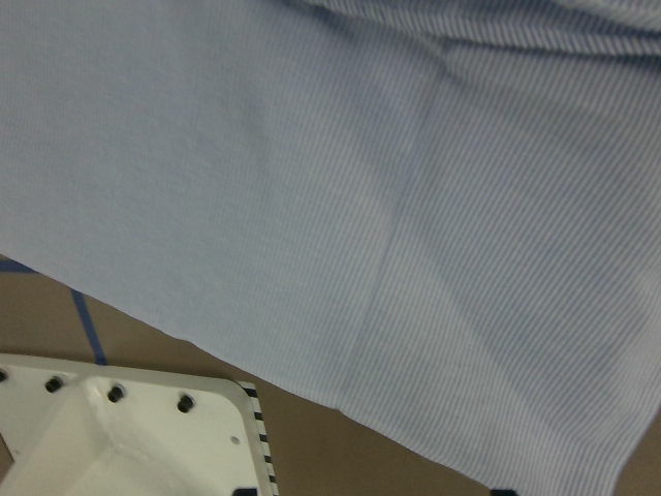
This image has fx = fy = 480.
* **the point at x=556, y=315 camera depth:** 0.206 m
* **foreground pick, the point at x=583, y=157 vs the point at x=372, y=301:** The point at x=583, y=157
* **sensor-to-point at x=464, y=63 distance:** 0.190 m
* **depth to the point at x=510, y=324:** 0.215 m
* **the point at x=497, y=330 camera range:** 0.218 m
